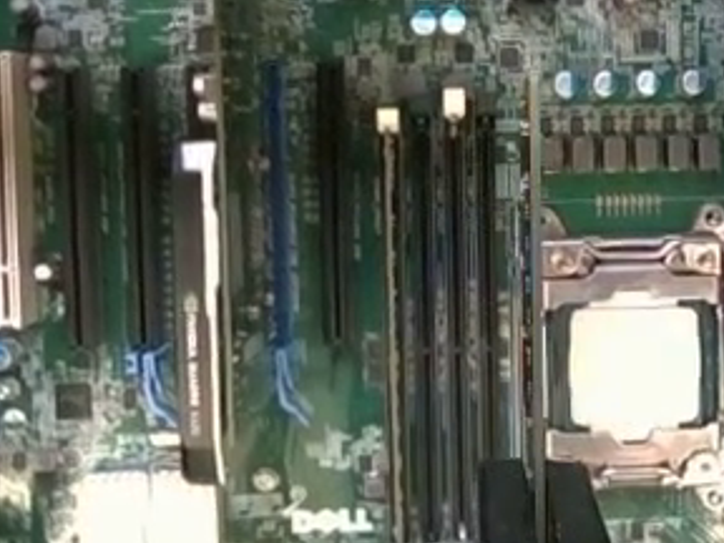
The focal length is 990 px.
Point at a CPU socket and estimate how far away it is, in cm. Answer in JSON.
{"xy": [642, 325], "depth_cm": 32.2}
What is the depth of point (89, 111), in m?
0.315
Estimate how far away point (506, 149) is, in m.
0.324
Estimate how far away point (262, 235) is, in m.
0.292
